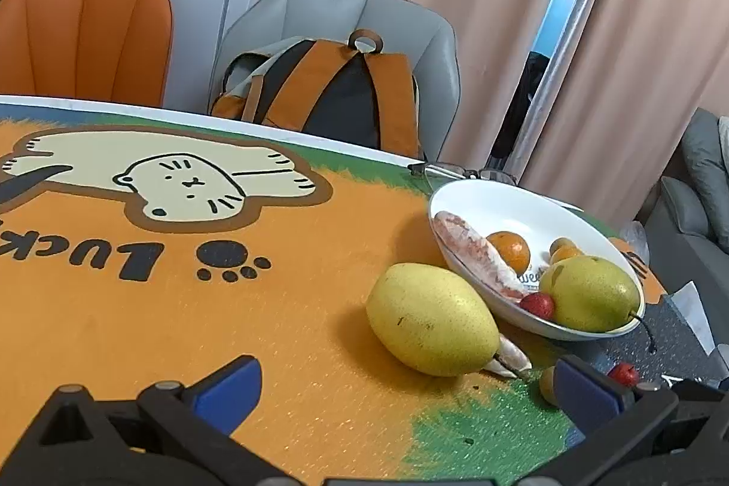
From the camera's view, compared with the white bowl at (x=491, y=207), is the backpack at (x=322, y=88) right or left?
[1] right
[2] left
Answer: [2]
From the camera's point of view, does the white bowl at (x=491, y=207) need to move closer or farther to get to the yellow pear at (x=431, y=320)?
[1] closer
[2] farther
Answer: [1]
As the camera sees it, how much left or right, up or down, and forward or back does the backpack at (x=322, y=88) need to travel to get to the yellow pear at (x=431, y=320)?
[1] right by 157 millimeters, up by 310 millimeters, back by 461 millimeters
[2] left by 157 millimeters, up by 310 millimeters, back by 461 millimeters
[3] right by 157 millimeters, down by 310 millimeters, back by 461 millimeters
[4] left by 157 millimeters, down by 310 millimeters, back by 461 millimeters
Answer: [3]
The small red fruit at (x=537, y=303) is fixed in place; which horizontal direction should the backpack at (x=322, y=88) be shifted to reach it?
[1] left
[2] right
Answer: [2]
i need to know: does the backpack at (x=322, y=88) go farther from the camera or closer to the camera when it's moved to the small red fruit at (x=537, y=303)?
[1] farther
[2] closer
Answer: [2]
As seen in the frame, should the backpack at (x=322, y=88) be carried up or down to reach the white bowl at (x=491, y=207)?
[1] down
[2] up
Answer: [1]
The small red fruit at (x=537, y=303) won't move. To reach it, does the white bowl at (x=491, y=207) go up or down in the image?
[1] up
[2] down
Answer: [2]
